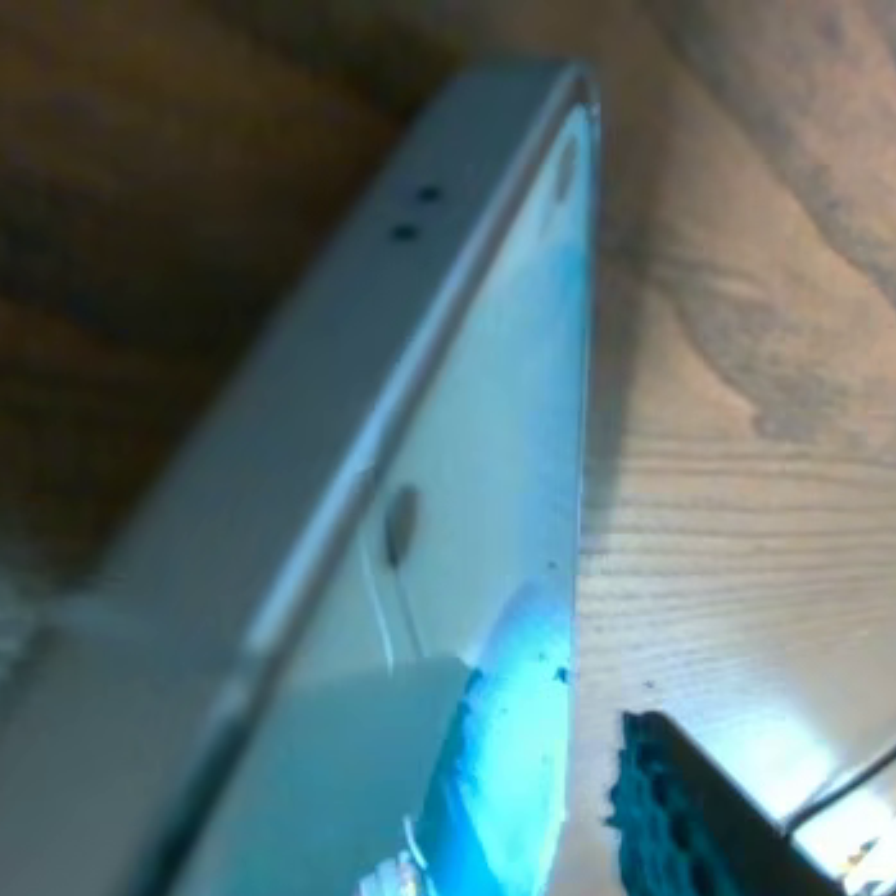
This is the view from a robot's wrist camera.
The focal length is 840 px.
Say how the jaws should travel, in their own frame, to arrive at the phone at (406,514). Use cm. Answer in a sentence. The move that takes the tool tip to the phone at (406,514), in its own frame, is 0.3 cm to the left, 4.3 cm up and 1.9 cm back.
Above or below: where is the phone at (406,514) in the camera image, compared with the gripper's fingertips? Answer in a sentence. In the camera image, the phone at (406,514) is above the gripper's fingertips.
